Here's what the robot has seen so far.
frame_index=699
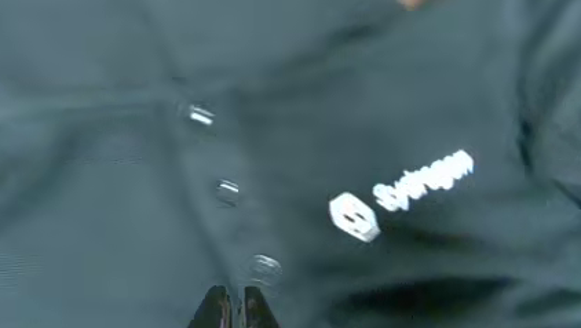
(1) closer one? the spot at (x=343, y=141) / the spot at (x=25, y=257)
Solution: The spot at (x=25, y=257)
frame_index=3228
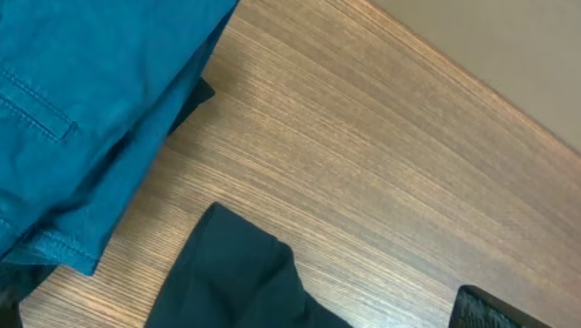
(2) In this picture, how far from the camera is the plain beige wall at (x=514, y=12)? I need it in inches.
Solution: 16.8 inches
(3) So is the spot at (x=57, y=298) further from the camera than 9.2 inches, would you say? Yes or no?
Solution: Yes
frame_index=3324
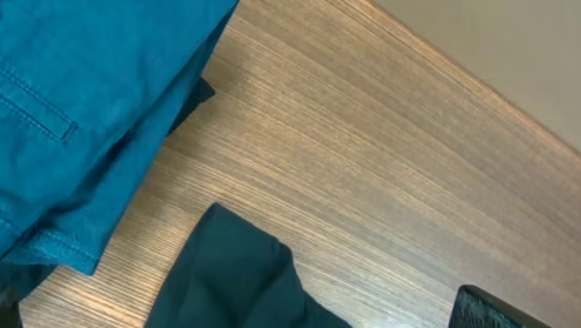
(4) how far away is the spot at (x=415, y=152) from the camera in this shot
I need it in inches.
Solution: 18.8 inches
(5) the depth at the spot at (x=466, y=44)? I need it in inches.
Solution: 19.3 inches
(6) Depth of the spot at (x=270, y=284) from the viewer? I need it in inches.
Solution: 15.1 inches
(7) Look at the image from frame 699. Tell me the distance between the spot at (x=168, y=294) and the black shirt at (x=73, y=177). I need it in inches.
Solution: 2.4 inches
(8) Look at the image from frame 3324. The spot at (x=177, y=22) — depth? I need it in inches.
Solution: 10.3 inches
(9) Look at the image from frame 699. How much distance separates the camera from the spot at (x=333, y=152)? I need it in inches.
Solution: 8.8 inches
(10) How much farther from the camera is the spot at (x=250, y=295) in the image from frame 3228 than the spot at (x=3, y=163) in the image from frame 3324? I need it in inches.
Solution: 5.9 inches
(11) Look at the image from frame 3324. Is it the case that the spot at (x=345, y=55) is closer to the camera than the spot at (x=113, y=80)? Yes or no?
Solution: No
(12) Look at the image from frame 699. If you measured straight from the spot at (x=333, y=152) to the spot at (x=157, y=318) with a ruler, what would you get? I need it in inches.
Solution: 4.4 inches
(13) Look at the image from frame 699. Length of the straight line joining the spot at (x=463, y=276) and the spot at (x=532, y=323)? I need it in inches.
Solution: 2.2 inches
